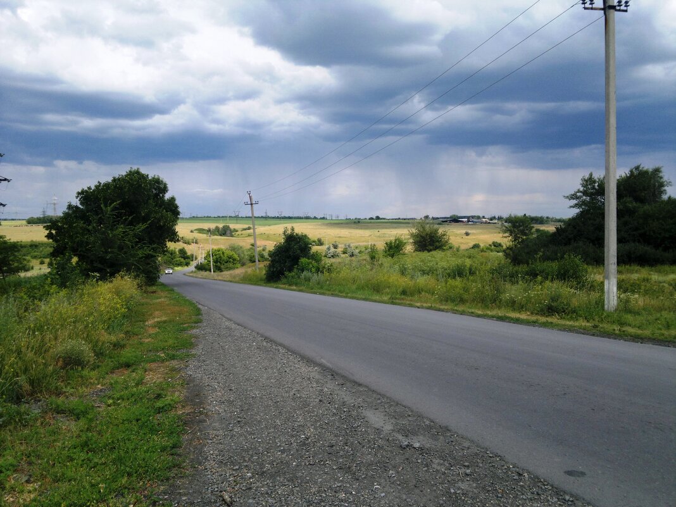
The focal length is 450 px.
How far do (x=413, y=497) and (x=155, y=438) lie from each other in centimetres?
273

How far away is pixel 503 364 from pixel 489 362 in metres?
0.25

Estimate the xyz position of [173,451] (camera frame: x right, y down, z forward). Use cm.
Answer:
(-161, 194, 444)

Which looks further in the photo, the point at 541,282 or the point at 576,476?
the point at 541,282

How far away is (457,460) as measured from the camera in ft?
13.4

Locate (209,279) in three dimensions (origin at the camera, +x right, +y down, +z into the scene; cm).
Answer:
(-1766, 356, 6228)

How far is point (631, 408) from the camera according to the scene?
510 cm

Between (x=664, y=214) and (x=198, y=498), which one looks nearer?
(x=198, y=498)

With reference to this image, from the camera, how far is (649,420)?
15.6 ft

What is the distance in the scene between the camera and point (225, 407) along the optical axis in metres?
5.80

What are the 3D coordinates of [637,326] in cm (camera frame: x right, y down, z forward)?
(686, 168, 1041)

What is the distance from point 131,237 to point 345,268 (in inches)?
548

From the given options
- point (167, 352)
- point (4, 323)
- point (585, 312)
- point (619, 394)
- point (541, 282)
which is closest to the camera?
point (619, 394)

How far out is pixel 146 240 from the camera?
34500 millimetres

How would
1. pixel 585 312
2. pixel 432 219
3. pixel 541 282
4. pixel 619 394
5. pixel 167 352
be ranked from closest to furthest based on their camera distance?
pixel 619 394 < pixel 167 352 < pixel 585 312 < pixel 541 282 < pixel 432 219

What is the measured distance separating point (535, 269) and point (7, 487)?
18457 mm

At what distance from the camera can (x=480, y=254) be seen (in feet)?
176

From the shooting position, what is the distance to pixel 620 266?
3306 centimetres

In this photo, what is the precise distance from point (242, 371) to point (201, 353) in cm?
208

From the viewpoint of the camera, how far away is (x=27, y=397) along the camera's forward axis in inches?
241

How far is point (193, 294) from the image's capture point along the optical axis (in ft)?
94.8

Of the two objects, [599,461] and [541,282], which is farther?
[541,282]

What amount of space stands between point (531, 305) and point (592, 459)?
10222 mm
